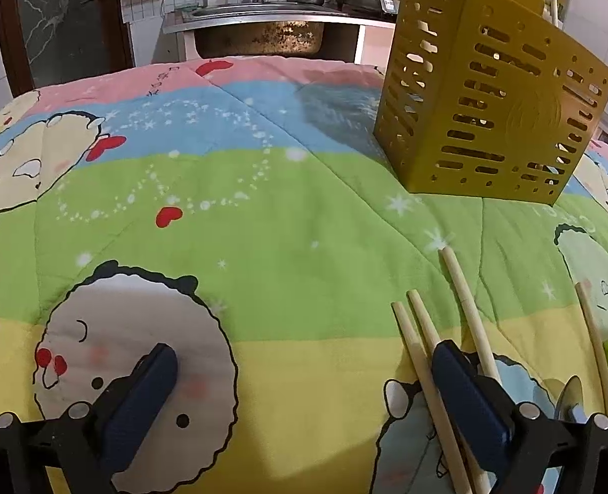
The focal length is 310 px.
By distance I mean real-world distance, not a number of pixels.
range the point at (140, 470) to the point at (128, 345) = 5.0 cm.
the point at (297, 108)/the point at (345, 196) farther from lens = The point at (297, 108).
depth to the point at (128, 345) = 10.3 cm.
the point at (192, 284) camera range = 12.3 cm.
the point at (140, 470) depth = 7.3 cm.
